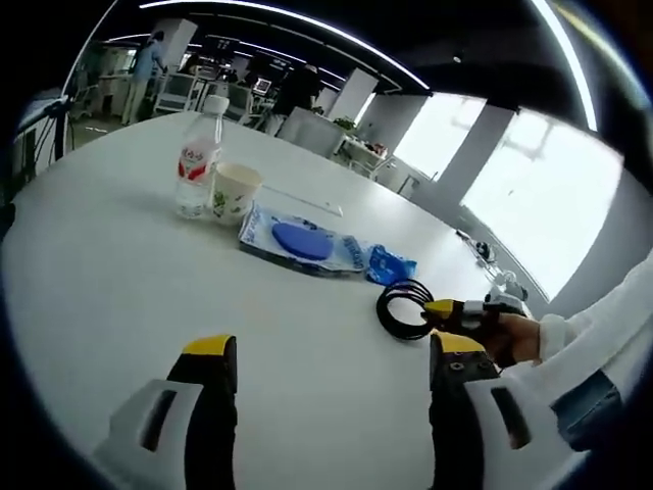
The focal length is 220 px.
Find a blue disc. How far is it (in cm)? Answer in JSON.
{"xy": [307, 244], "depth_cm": 34.8}
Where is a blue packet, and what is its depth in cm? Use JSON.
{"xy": [389, 267], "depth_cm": 42.6}
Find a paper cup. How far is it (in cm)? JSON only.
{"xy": [237, 183], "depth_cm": 25.1}
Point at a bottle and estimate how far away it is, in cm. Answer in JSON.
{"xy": [202, 145], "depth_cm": 21.2}
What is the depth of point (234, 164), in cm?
28.7
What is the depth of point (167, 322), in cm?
15.1
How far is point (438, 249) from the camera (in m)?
0.755
